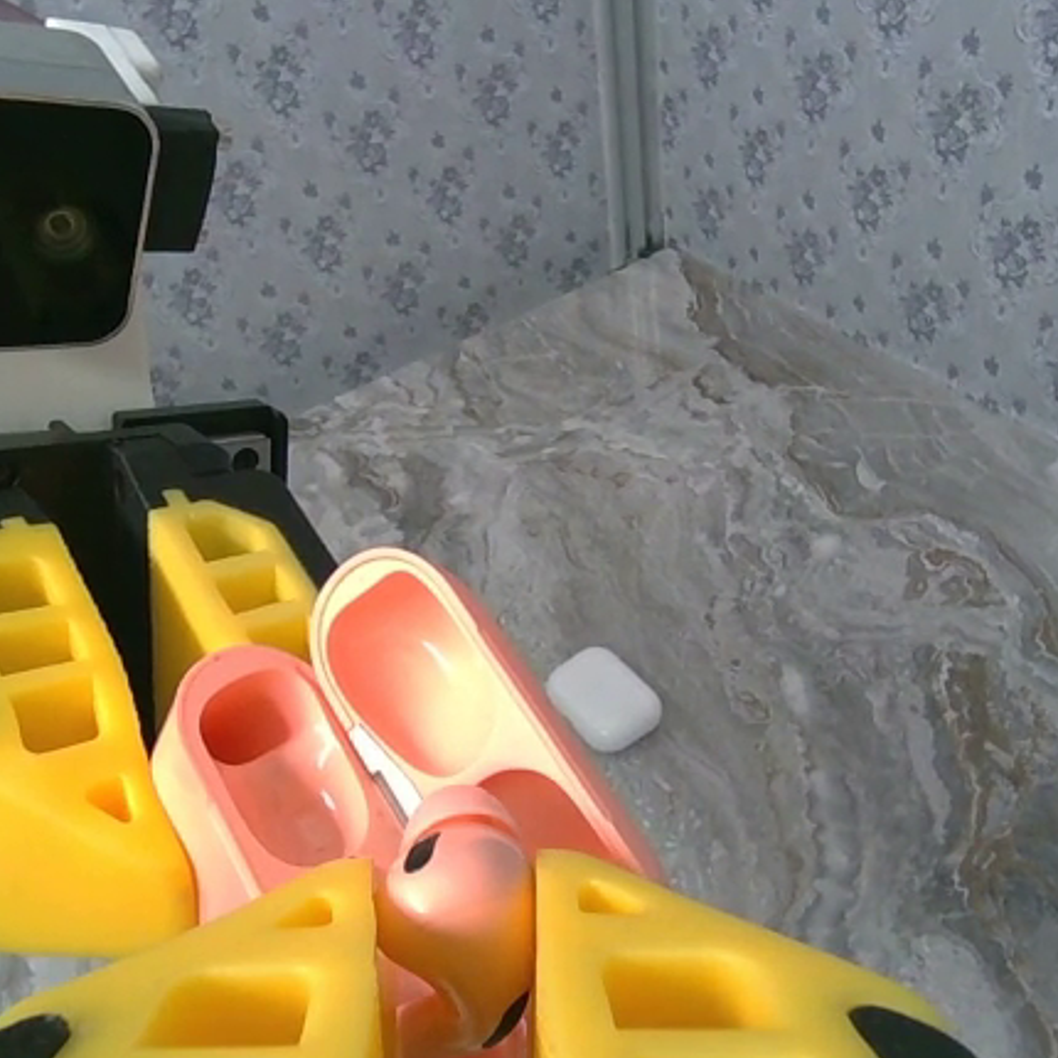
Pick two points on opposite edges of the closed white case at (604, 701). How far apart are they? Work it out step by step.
Actual size ≈ 5.8 cm
Endpoints: (564, 661), (641, 738)
Size in the image = sqrt((641 - 564)^2 + (738 - 661)^2) = 109 px
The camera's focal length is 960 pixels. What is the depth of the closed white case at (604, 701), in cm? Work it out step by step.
Distance = focal length * actual size / size in the image = 960 * 5.8 / 109 = 51.1 cm
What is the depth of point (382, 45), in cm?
72.4
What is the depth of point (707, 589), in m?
0.564
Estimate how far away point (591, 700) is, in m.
0.499
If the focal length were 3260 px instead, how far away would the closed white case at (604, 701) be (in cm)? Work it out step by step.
Distance = focal length * actual size / size in the image = 3260 * 5.8 / 109 = 173.5 cm
